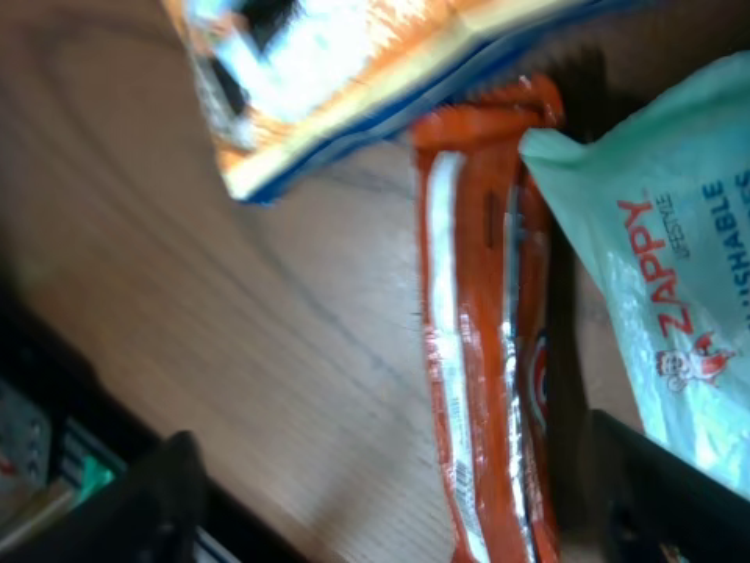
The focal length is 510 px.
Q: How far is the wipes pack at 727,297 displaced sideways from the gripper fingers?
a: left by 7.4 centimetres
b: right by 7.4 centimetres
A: b
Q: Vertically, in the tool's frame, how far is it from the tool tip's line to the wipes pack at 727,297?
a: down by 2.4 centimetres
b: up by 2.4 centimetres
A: b
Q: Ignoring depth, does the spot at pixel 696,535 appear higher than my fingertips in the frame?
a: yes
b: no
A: b
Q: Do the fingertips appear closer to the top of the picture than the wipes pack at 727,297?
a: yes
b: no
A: b
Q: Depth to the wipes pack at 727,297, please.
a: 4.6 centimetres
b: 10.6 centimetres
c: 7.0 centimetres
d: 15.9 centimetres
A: b
